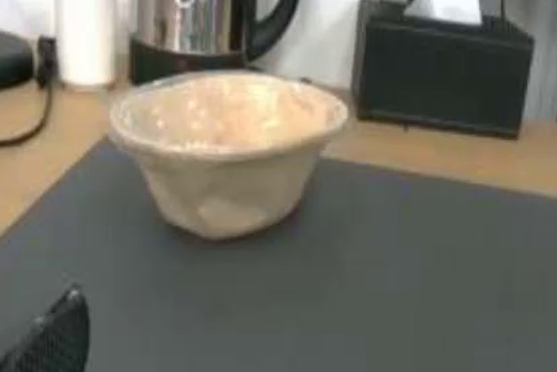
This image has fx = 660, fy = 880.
Of the black tissue box and the shallow beige bowl, the one sitting further away is the black tissue box.
Measured along its longest side, the black tissue box is about 205 mm.
The 3D distance between the shallow beige bowl located at (201, 163) and the black tissue box located at (424, 72) comes to 412 mm.
